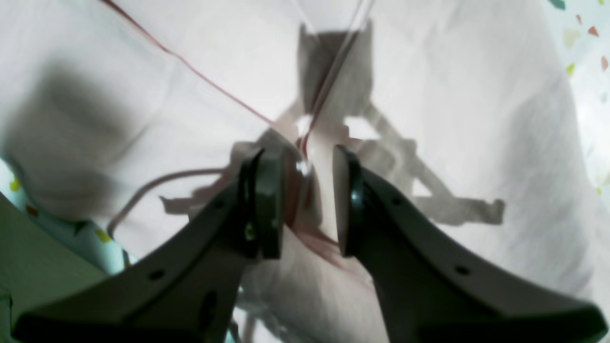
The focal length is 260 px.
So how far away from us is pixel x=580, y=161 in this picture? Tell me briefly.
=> It's about 6.0 inches away.
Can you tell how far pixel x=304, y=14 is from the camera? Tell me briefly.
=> Depth: 5.3 inches.
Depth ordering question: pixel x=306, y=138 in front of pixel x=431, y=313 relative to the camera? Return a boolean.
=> false
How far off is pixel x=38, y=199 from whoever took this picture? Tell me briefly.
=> Maybe 5.6 inches.
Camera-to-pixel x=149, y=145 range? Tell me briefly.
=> I'd say 5.6 inches.
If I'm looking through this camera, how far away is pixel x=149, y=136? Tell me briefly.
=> Around 5.6 inches.
